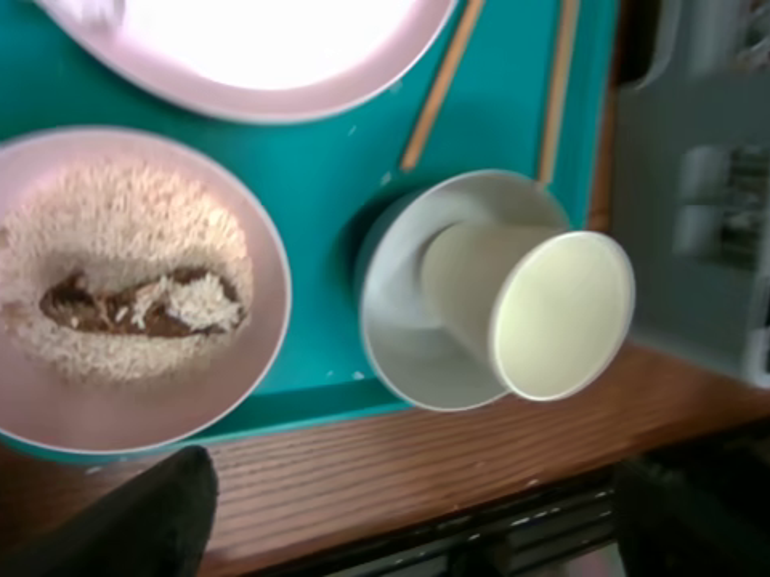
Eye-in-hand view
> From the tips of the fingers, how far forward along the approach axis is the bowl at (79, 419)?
~8.6 centimetres
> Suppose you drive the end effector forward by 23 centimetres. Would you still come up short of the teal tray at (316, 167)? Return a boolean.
false
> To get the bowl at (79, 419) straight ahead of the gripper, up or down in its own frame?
down
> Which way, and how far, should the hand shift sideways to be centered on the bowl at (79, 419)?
left: 13.0 centimetres
